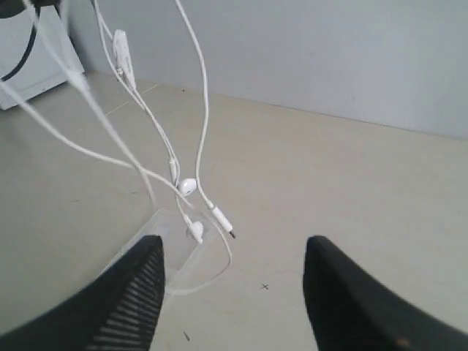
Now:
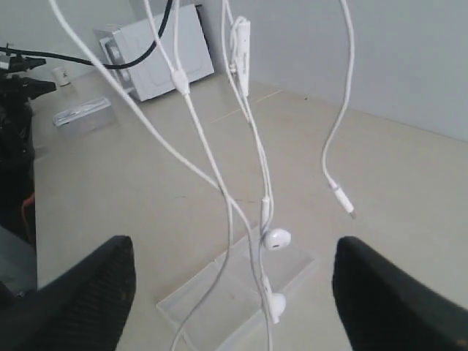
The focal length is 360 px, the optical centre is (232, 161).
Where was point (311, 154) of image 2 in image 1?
[197, 139]
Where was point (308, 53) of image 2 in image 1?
[179, 47]
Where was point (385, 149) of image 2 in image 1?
[257, 126]
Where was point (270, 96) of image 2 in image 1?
[149, 90]
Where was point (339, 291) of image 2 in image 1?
on the gripper
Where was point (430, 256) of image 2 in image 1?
[301, 203]
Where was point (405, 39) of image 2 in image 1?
[259, 30]
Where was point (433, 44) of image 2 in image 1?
[281, 34]
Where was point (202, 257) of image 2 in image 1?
[108, 250]
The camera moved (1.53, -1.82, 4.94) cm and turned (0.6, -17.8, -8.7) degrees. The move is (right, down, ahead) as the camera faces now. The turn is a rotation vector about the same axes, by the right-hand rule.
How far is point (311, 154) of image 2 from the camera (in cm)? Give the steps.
In image 1: (197, 139)
Lens distortion: small
Corrected for the turn = (197, 139) rotated by (-0.6, 17.8, 8.7) degrees = (313, 146)
Disparity in y = 146 - 154 = -8 px, too small to triangulate
Estimated depth: about 69.6 cm
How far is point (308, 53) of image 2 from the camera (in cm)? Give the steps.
In image 1: (179, 47)
Lens distortion: small
Corrected for the turn = (179, 47) rotated by (-0.6, 17.8, 8.7) degrees = (309, 52)
Disparity in x = 309 - 308 = 1 px, too small to triangulate
Estimated depth: about 86.1 cm
